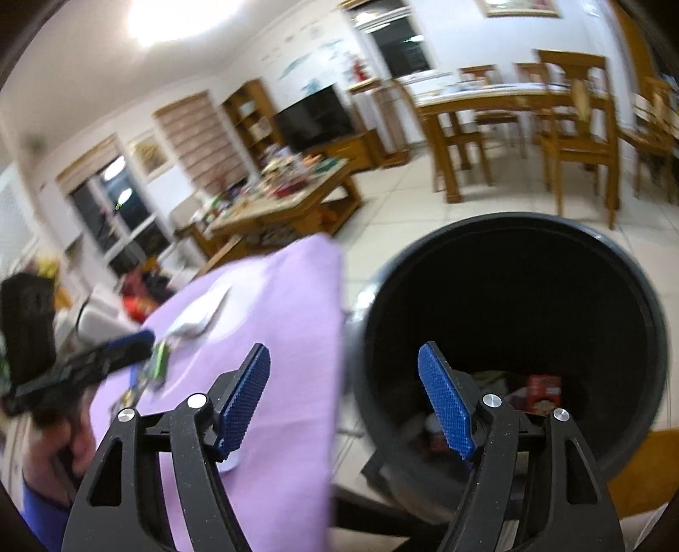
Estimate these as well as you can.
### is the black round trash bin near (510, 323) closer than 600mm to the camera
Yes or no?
Yes

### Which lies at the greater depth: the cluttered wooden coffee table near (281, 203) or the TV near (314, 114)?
It would be the TV.

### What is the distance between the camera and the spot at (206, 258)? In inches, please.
115in.

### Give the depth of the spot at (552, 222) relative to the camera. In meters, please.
I'd say 0.20m.

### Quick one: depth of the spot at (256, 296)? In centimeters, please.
That's 34cm.

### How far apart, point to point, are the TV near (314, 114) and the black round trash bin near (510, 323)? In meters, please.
Estimated: 3.58m.

